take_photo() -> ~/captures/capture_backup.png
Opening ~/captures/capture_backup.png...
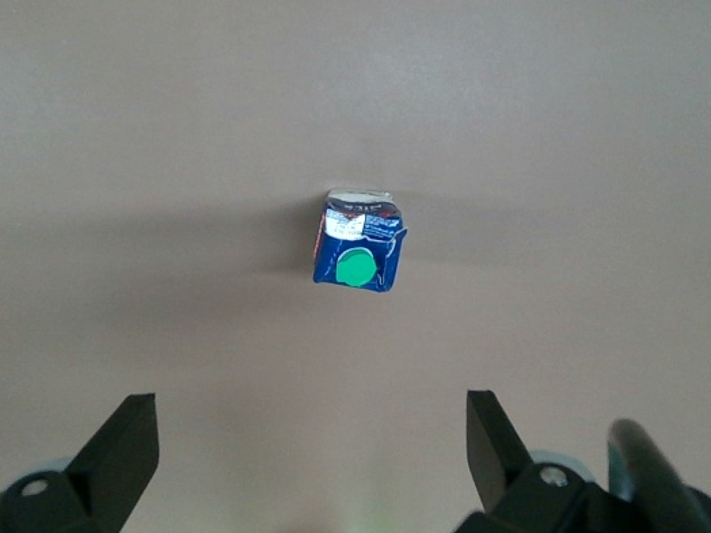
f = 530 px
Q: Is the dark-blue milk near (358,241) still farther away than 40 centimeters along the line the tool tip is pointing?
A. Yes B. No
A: B
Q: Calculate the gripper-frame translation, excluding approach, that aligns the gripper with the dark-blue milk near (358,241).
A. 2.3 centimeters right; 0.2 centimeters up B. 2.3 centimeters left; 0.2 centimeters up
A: A
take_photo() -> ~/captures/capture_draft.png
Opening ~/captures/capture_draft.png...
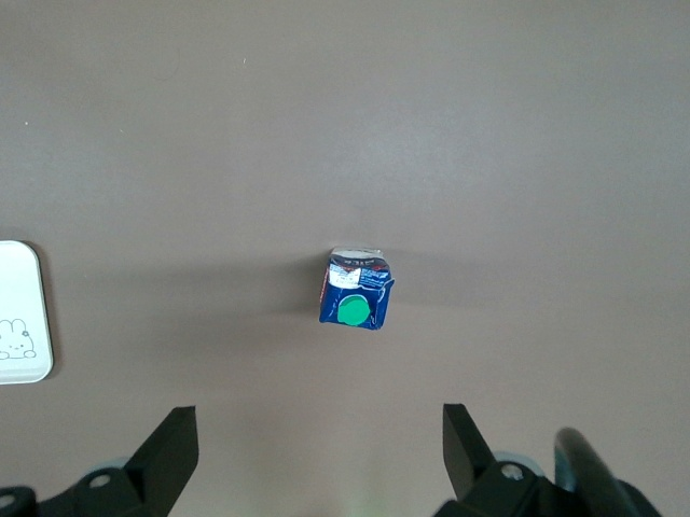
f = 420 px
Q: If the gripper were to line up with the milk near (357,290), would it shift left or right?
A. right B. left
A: A
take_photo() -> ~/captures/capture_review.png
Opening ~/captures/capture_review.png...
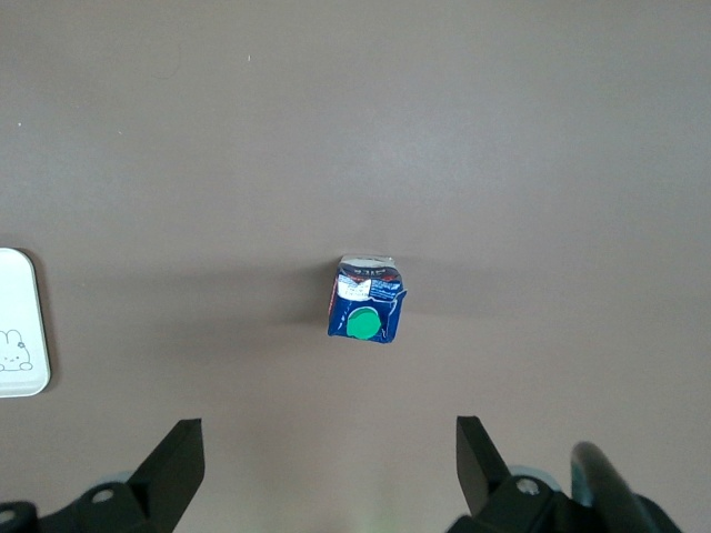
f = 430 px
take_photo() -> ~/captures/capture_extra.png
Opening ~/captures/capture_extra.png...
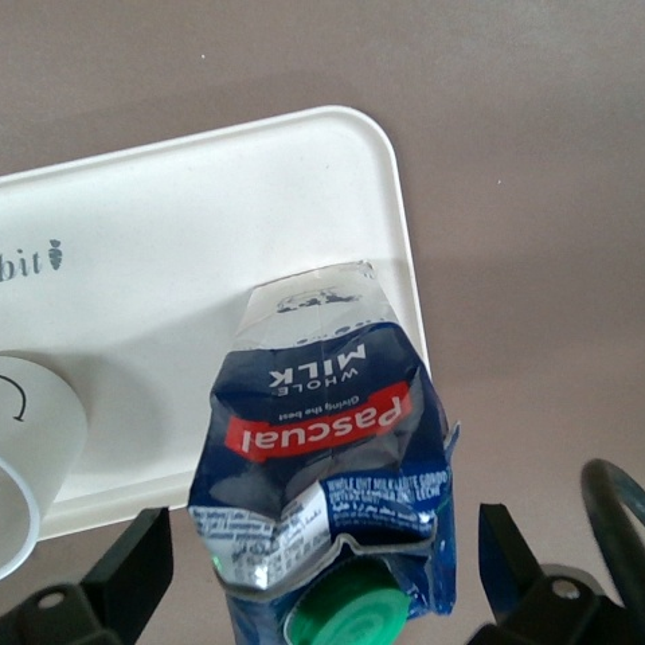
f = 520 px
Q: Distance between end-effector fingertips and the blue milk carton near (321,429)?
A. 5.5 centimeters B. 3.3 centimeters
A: B
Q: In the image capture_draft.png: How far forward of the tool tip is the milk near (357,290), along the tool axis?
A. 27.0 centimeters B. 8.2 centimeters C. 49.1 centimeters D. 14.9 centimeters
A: A
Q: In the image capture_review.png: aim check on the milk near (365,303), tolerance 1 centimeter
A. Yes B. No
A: B
